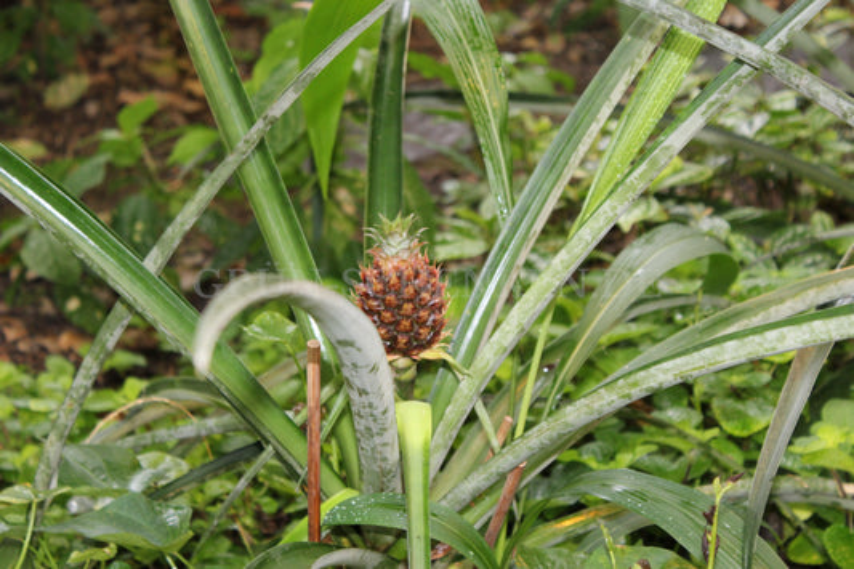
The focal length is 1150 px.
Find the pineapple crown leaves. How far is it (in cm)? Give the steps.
Location: (394, 238)
Opposite edges: (372, 239), (423, 230)
Size in the image = sqrt((423 - 372)^2 + (239 - 230)^2) = 52 px
Actual size ≈ 4.6 cm
Depth = focal length * actual size / size in the image = 1150 * 4.6 / 52 = 101.7 cm
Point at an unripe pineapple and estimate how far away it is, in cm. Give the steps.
Location: (402, 290)
Opposite edges: (390, 221), (415, 358)
Size in the image = sqrt((415 - 390)^2 + (358 - 221)^2) = 139 px
Actual size ≈ 12.1 cm
Depth = focal length * actual size / size in the image = 1150 * 12.1 / 139 = 100.1 cm
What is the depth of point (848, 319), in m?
0.875
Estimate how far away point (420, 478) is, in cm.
92.0
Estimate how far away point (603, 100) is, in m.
1.121
